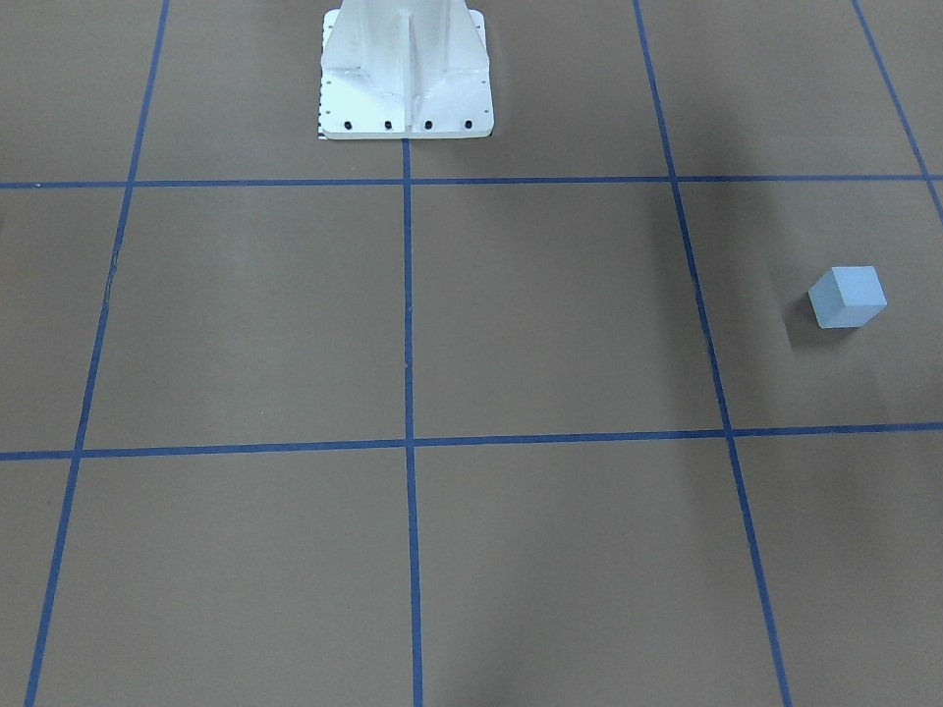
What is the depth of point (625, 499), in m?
0.82
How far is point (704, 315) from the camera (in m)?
0.93
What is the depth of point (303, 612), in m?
0.75
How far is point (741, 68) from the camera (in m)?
1.12
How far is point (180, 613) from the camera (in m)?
0.75
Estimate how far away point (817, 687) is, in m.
0.74
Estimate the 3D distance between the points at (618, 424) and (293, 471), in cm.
40.5
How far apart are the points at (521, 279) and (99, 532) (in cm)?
60.7
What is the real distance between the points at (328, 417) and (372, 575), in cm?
19.8
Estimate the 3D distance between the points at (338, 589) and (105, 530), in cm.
27.7
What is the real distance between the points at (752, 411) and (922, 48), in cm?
80.1
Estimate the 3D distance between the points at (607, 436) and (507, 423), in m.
0.13
